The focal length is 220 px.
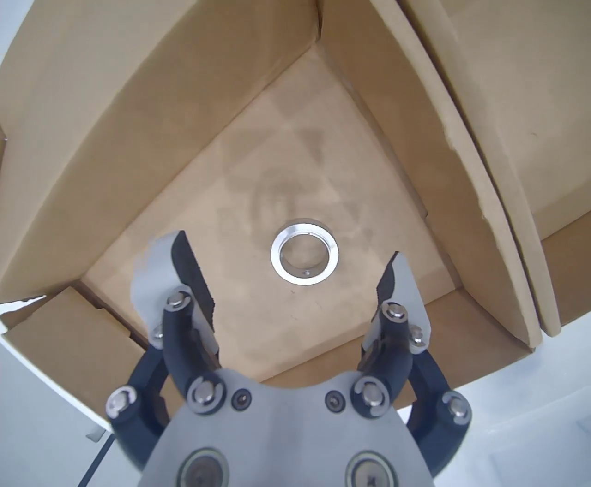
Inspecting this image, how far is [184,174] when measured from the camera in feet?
0.520

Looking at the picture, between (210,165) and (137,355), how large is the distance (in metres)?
0.201

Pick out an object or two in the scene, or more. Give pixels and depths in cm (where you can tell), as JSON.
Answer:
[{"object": "ring", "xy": [274, 257]}, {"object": "box", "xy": [116, 137], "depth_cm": 10.2}]

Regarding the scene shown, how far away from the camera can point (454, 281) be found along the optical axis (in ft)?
0.559

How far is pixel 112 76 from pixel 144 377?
0.390ft

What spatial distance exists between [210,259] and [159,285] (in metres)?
0.108

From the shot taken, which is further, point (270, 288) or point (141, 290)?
point (270, 288)

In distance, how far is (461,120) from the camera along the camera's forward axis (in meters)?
0.077

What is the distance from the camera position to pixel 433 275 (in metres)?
0.170

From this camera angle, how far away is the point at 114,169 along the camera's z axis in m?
0.118

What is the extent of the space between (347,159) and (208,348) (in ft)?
0.440

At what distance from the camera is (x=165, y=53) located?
0.267 ft

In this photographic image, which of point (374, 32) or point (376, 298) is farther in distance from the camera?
point (376, 298)

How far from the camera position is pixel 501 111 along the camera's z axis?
0.127 meters

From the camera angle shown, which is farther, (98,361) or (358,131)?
(98,361)

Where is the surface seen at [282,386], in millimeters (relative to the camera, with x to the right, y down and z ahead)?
(-6, 139, 215)

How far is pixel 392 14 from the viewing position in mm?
67

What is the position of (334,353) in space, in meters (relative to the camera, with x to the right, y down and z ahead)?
(0.043, 0.100, 0.205)
